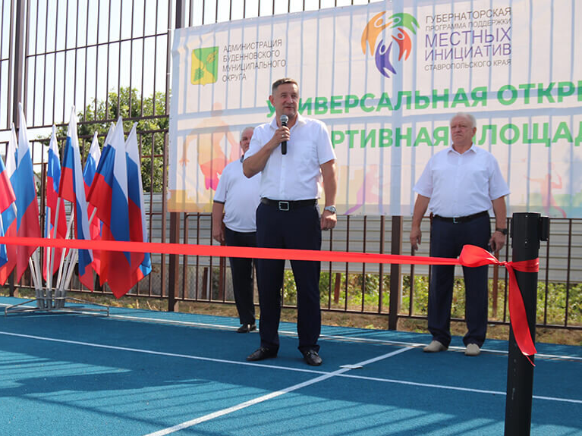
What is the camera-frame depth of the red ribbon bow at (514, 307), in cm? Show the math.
Edge pixels: (459, 254), (534, 364)
Real size parallel to the image plane ~ 42.8 cm
Size in the image = sqrt((534 - 459)**2 + (364 - 254)**2) = 133 px
Focal length ~ 690 px
Depth = focal length * real size / size in the image = 690 * 42.8 / 133 = 222.0 cm
